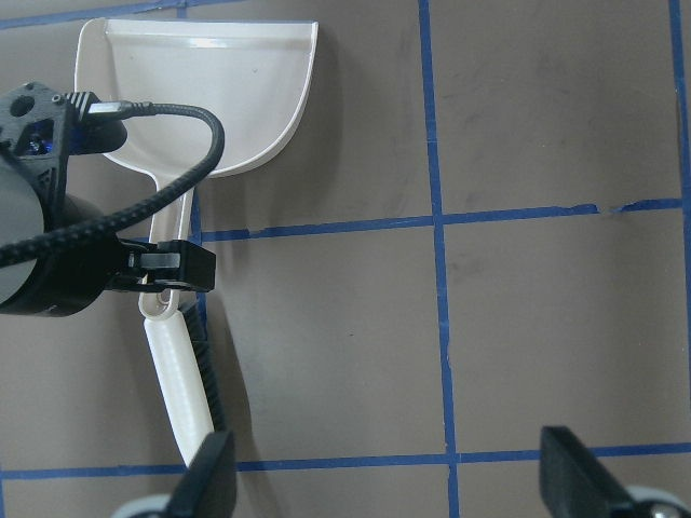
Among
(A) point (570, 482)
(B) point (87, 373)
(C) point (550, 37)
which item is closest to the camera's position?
(A) point (570, 482)

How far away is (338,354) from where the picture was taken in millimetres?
503

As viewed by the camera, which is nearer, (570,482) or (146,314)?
(570,482)

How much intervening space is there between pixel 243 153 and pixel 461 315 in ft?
0.889

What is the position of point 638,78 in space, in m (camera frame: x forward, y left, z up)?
(0.475, -0.274, 0.170)

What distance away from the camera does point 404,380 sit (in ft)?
1.637

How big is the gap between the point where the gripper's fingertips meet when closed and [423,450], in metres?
0.371

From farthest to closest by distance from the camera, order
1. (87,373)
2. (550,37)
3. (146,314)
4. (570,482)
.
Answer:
(87,373)
(550,37)
(146,314)
(570,482)

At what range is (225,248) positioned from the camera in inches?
19.97

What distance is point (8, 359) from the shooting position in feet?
1.727

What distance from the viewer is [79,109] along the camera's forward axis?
0.270 metres

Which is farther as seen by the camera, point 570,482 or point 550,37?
point 550,37

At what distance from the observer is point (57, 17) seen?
0.512 meters

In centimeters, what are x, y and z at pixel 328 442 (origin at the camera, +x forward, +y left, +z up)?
(50.5, 2.4, -19.0)

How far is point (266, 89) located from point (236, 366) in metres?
0.282

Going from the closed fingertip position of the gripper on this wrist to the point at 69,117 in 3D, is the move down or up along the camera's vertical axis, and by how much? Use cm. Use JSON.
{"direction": "up", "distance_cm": 13.3}

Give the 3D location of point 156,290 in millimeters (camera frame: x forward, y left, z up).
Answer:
(305, 120, -22)

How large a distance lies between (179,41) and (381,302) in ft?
1.086

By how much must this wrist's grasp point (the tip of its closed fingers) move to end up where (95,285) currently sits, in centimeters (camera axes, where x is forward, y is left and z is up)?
(10.8, 14.8, 4.4)

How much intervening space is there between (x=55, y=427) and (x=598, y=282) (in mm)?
576

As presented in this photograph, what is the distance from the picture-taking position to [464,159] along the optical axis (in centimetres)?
48.9

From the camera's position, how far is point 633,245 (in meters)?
0.480

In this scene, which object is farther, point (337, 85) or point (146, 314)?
point (337, 85)

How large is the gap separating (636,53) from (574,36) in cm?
6.0

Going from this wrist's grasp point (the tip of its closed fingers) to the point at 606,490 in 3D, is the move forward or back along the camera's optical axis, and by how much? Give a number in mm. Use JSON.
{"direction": "back", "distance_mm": 48}

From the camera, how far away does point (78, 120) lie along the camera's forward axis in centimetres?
26.9

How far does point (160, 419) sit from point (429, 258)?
12.71 inches
